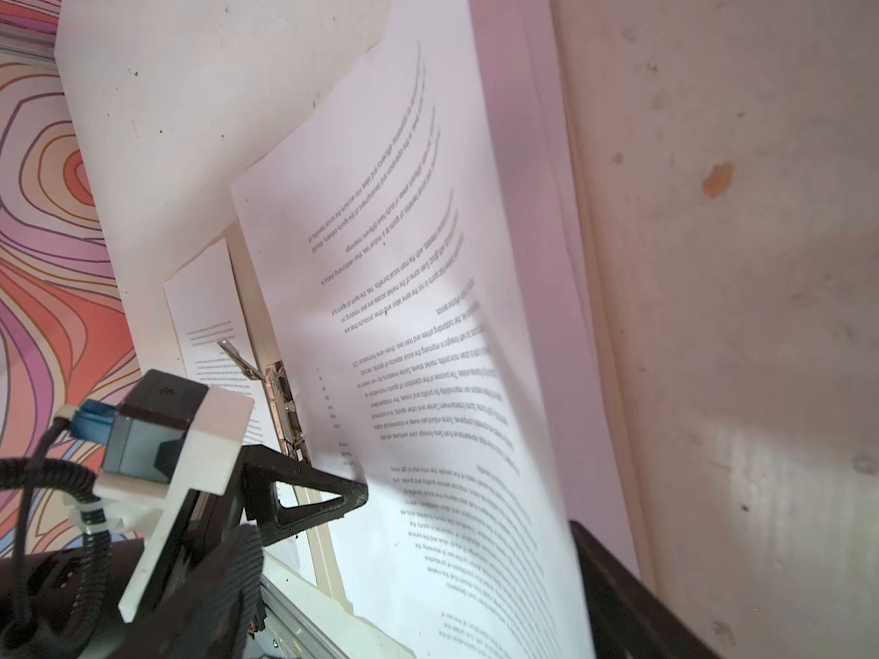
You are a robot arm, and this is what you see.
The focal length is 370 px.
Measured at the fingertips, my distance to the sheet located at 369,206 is 146 mm.
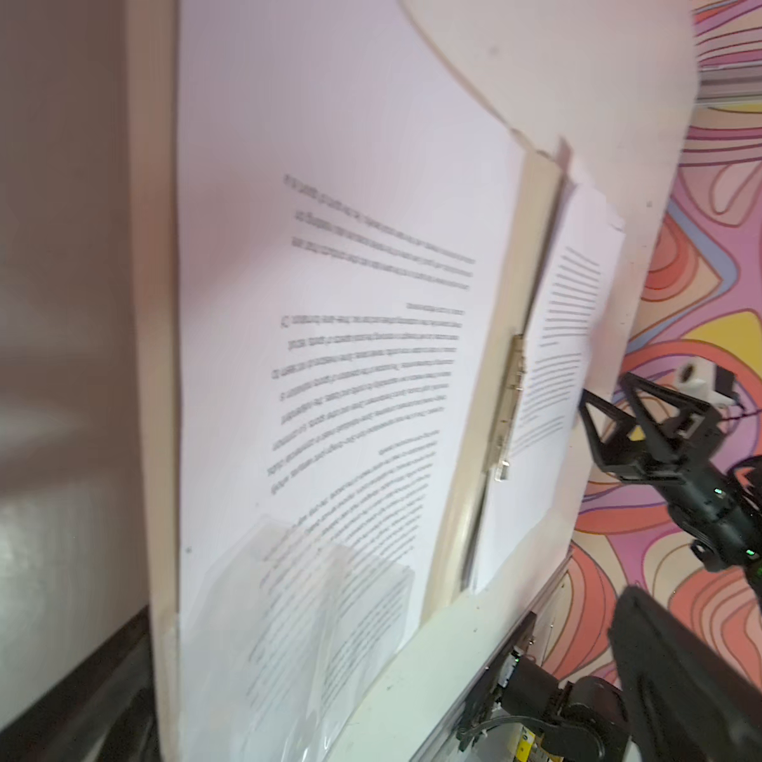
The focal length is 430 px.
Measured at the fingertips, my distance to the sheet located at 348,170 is 130 mm.
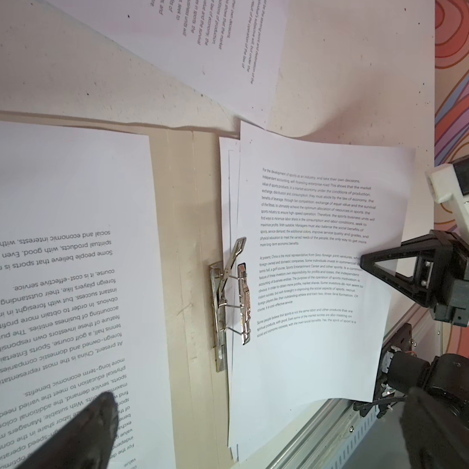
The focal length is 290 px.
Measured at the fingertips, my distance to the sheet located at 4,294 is 166 mm.
